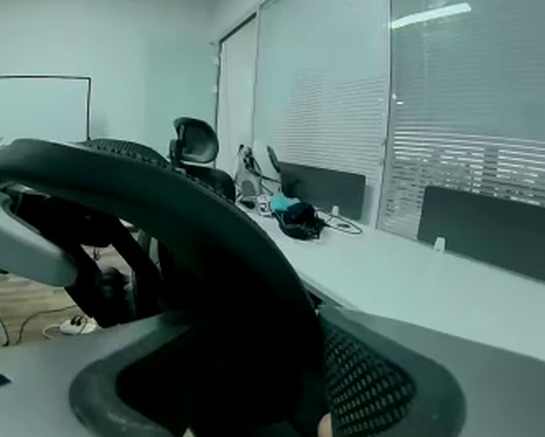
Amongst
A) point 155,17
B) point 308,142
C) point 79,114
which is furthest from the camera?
point 155,17

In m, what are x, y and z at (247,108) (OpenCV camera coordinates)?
(-0.223, -1.002, 2.111)

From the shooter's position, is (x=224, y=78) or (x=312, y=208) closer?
(x=312, y=208)

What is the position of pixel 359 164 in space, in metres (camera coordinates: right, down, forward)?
(0.456, -0.275, 1.234)

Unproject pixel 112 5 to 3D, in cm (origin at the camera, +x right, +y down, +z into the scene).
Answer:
(-183.1, -236.5, 190.2)

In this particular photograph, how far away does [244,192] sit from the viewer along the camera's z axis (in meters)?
1.43

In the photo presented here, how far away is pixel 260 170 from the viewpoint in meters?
1.41

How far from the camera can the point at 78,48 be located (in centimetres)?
190.6

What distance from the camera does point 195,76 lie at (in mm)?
2572

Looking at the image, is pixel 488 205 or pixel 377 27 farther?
pixel 377 27

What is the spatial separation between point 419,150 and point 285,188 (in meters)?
0.93

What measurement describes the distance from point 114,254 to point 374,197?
91.83 inches

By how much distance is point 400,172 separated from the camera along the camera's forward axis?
3.464ft

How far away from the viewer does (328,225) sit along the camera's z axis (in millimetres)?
1160

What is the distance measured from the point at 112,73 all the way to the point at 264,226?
2.59 meters

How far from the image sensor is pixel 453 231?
0.88 meters

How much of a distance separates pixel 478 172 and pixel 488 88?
1.054ft

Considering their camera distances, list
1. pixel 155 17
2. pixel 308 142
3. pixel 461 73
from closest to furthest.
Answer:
1. pixel 461 73
2. pixel 308 142
3. pixel 155 17

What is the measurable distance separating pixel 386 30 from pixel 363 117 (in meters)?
0.46

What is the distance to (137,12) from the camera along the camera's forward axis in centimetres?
205.3

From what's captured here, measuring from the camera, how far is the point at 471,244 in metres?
0.83

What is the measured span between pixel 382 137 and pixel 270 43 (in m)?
1.28
